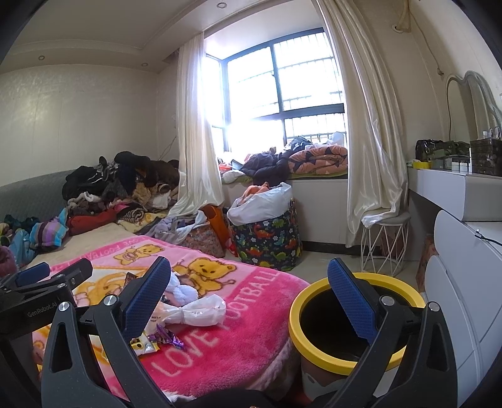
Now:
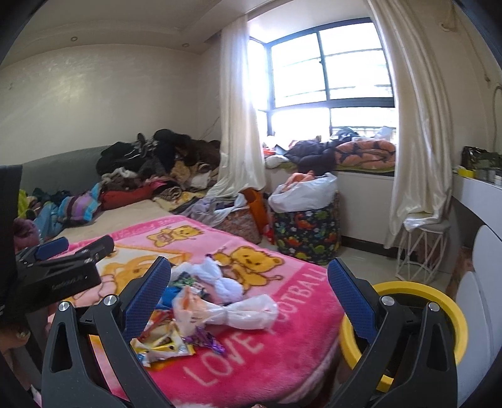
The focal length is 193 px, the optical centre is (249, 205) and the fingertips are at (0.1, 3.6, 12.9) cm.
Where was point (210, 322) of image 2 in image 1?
[169, 321]
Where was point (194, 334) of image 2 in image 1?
[156, 332]
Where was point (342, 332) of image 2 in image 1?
[288, 322]
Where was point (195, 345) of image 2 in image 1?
[159, 342]
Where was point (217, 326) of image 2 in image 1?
[176, 325]
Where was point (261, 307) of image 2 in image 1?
[212, 305]
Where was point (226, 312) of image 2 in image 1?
[182, 311]
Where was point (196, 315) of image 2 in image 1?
[156, 315]
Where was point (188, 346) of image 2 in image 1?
[153, 344]
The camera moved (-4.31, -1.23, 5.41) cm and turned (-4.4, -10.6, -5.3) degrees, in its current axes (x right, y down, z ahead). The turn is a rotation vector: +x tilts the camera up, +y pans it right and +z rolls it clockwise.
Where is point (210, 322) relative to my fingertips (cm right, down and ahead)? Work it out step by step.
Match in image 1: (169, 321)
Lens distortion: too large to triangulate
Estimated depth ≈ 24.9 cm
Right of the camera ≈ -5.9 cm
Down from the camera ≈ 17.8 cm
From the fingertips = (right, down, depth) - fingertips = (-5.9, 17.8, 24.9) - (0.1, 3.6, 12.9) = (-6.0, 14.2, 12.0) cm
Between the fingers? no
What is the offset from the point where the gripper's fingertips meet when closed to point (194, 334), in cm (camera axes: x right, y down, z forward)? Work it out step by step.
Match in image 1: (156, 332)
Lens distortion: too large to triangulate
Estimated depth ≈ 23.1 cm
Right of the camera ≈ -8.3 cm
Down from the camera ≈ 19.1 cm
From the fingertips = (right, down, depth) - fingertips = (-8.3, 19.1, 23.1) - (0.1, 3.6, 12.9) = (-8.4, 15.5, 10.2) cm
Between the fingers? no
